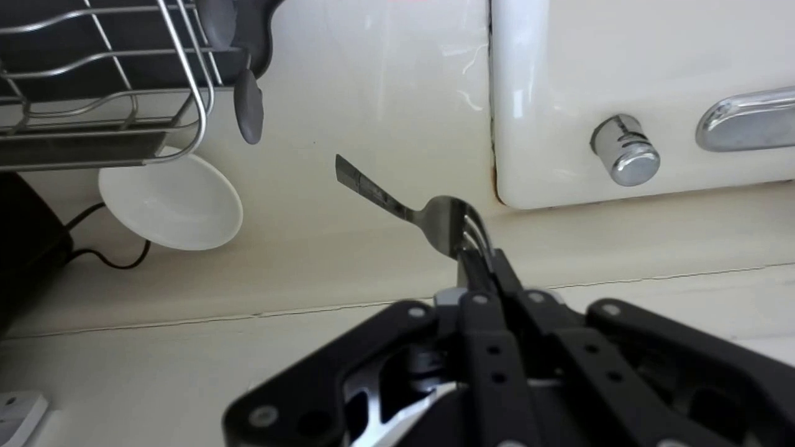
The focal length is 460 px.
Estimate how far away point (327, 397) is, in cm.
9.0
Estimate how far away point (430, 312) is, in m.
0.119
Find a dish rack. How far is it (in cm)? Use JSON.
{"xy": [123, 92], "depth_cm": 36.4}
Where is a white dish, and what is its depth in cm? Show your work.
Pixel: (173, 202)
Opposite edges: (114, 215), (238, 195)
Apparent size = √((238 − 114)² + (215 − 195)²) = 126 px
Actual size ≈ 13.4 cm
Depth = focal length × actual size ÷ apparent size = 460 × 13.4 ÷ 126 = 48.9 cm
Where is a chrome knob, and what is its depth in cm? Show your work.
Pixel: (625, 148)
Opposite edges: (605, 121), (646, 181)
Apparent size = √((646 − 605)² + (181 − 121)²) = 73 px
Actual size ≈ 6.5 cm
Depth = focal length × actual size ÷ apparent size = 460 × 6.5 ÷ 73 = 41.0 cm
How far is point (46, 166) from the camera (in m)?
0.334
